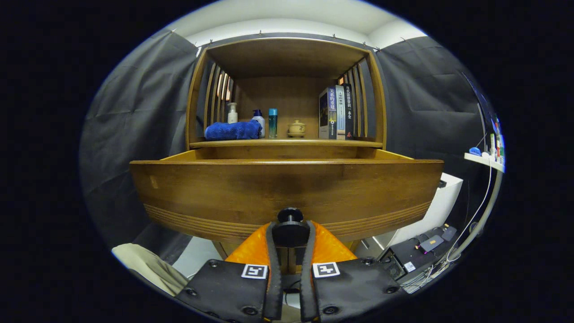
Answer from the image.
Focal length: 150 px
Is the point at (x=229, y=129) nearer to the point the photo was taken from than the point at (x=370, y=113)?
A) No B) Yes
B

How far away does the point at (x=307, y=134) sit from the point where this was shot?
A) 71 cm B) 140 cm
A

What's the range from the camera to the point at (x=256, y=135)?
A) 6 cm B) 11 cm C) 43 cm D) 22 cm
C

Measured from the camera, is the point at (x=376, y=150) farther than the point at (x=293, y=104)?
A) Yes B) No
B

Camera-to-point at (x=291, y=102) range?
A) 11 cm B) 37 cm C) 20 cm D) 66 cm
D

